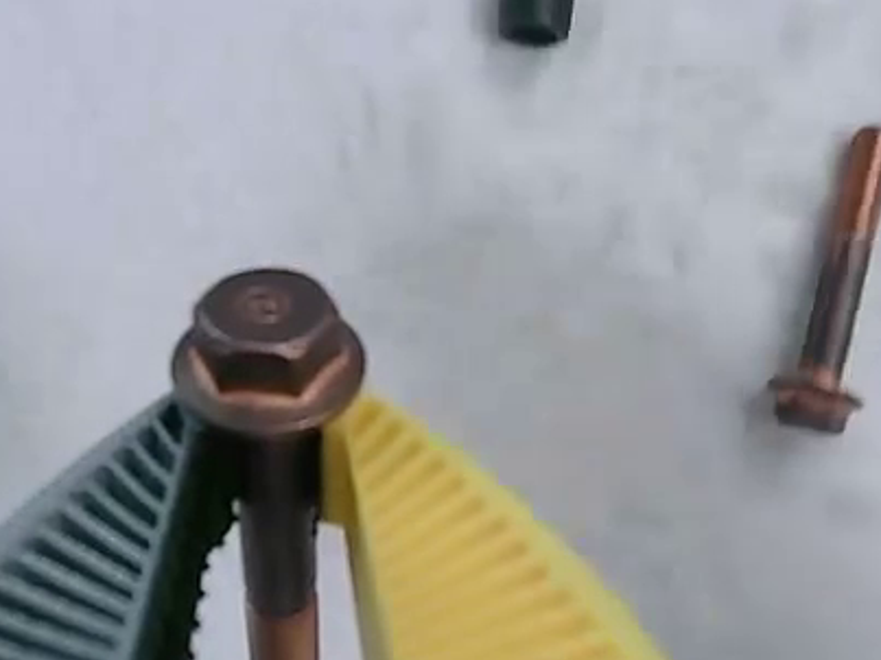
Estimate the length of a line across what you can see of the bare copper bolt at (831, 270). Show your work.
True span ≈ 7.2 cm
Endpoints: (810, 427), (849, 146)
Apparent span = √((849 - 810)² + (427 - 146)²) = 284 px
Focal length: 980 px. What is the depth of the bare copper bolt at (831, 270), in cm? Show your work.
Distance from the camera = focal length · true span / apparent span = 980 · 7.2 / 284 = 24.8 cm
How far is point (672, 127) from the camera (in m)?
0.25
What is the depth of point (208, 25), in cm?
27.0
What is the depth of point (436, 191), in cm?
25.6
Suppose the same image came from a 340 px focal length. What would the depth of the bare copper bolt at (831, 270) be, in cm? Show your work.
Distance from the camera = focal length · true span / apparent span = 340 · 7.2 / 284 = 8.6 cm
